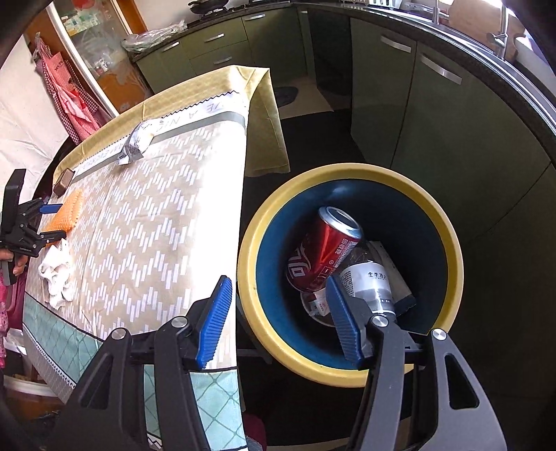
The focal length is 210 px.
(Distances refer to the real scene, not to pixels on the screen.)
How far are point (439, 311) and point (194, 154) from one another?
0.314m

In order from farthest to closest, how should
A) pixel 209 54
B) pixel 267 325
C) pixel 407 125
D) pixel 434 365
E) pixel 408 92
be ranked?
pixel 209 54 → pixel 407 125 → pixel 408 92 → pixel 267 325 → pixel 434 365

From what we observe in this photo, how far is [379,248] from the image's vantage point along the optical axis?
29.0cm

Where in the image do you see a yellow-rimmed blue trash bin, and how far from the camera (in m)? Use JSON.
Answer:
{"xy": [257, 239], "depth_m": 0.214}

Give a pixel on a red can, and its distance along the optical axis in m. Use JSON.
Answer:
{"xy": [323, 250], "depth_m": 0.244}

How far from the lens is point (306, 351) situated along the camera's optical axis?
0.185 m

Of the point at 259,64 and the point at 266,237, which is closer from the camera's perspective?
the point at 266,237

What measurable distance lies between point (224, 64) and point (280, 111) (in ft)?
2.029

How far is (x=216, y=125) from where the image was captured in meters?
0.244

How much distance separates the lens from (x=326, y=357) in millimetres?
184

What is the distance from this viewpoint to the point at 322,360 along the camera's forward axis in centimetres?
16.8

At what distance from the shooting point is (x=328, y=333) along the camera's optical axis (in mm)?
269

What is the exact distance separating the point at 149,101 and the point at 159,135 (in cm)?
13.5

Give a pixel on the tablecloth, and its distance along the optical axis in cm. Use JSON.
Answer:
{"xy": [163, 215], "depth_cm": 19.3}

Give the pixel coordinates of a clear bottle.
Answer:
(372, 281)

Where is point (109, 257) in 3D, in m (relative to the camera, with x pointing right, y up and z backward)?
(-0.188, -0.032, -0.187)

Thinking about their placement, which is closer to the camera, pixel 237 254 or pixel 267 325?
pixel 267 325

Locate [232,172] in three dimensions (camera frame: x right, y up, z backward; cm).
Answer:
(-4.6, 6.0, -21.8)

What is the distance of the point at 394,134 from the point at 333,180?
0.546 m

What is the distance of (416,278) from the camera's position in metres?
0.226

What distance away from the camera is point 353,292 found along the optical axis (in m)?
0.222
